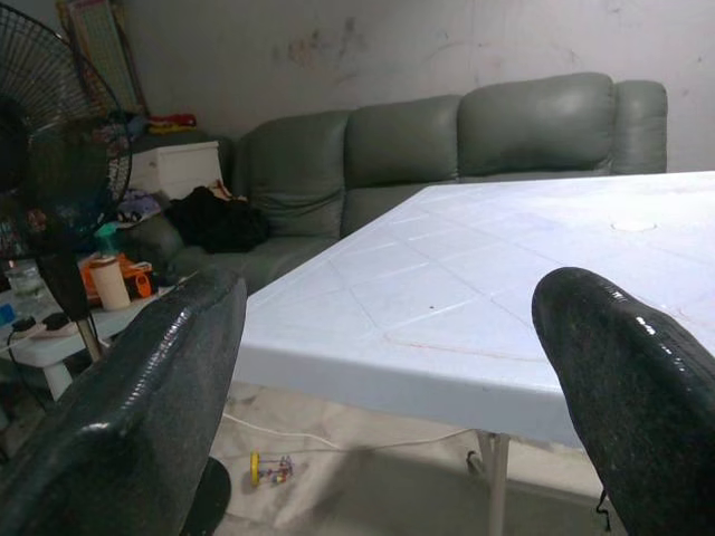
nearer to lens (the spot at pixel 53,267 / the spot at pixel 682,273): spot at pixel 682,273
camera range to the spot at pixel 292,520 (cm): 104.2
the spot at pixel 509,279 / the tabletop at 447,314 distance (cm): 9.7
